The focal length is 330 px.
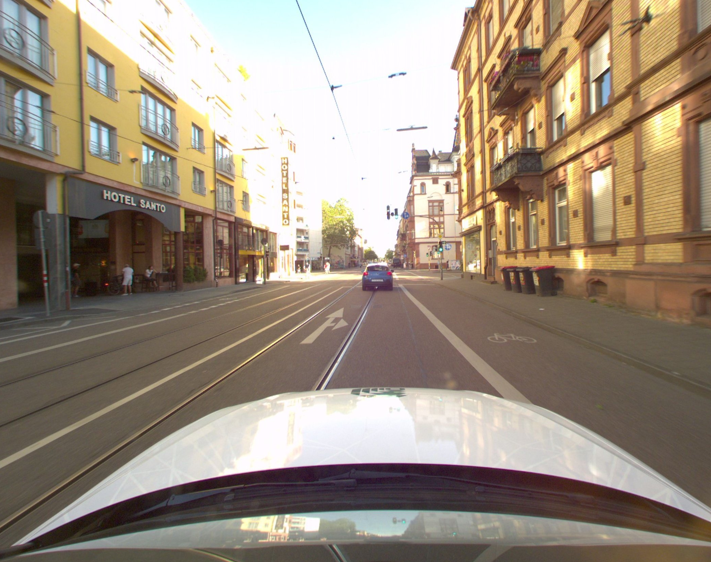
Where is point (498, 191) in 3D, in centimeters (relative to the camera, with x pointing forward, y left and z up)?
(1450, -655, 403)

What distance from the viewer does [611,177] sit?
8.56 meters

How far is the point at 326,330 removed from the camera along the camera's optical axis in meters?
7.55

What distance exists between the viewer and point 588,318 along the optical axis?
739 centimetres

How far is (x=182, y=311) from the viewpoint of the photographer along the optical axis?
12189 mm

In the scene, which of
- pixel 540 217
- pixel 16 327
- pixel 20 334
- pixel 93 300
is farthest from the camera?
pixel 93 300

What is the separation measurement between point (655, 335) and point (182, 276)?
21338mm

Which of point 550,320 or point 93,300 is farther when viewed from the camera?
point 93,300

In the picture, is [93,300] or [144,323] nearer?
[144,323]

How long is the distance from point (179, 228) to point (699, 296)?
21.6 metres

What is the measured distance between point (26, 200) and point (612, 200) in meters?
24.7

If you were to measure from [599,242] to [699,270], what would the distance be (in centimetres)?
318

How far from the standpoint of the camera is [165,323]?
9610 millimetres

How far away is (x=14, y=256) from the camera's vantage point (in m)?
13.8

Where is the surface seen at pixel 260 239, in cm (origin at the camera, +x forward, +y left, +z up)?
(2992, 841, 371)

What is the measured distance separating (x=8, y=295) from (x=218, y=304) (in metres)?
7.78

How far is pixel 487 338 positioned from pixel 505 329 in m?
1.02

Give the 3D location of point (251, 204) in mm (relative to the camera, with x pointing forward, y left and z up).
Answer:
(29422, 9072, 6754)

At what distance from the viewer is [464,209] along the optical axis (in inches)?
948

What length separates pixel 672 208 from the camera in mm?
6476

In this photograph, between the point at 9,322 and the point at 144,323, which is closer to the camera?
the point at 144,323

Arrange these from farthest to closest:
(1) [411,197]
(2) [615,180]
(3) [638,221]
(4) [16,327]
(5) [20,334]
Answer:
(1) [411,197], (4) [16,327], (5) [20,334], (2) [615,180], (3) [638,221]

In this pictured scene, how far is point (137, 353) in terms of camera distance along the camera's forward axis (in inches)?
251
